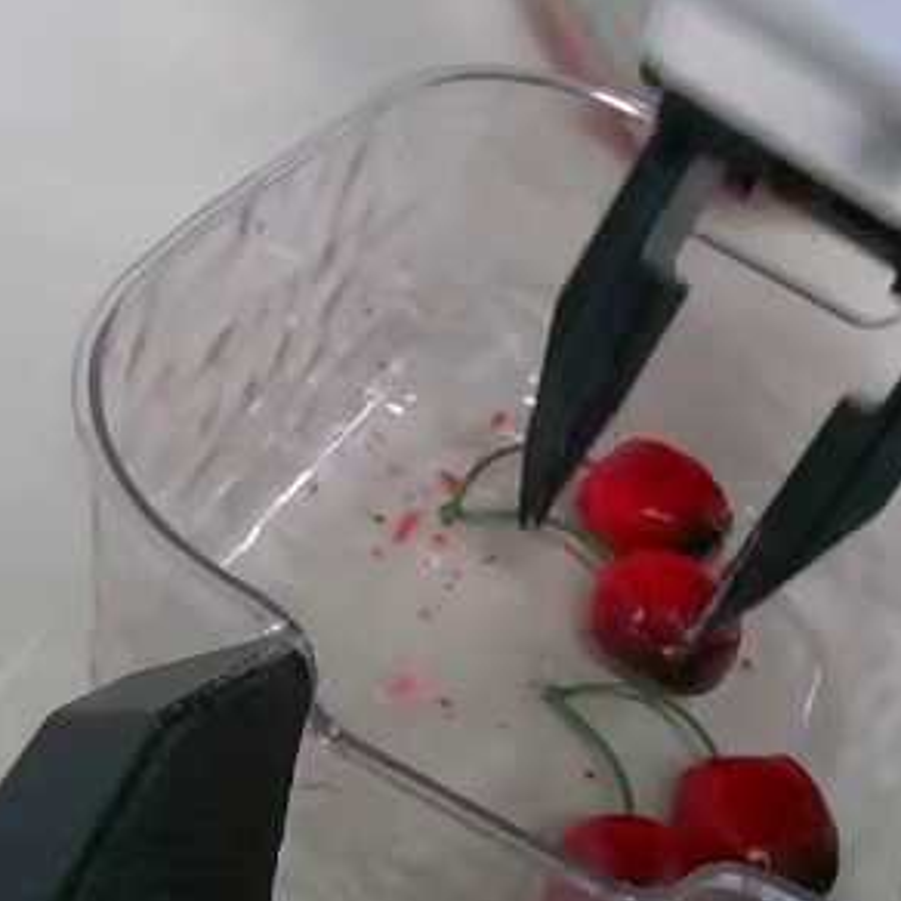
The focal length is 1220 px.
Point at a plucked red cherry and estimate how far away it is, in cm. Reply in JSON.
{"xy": [652, 495], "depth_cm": 26.0}
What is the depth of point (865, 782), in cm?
24.1
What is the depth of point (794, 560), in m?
0.22
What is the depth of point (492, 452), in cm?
26.6
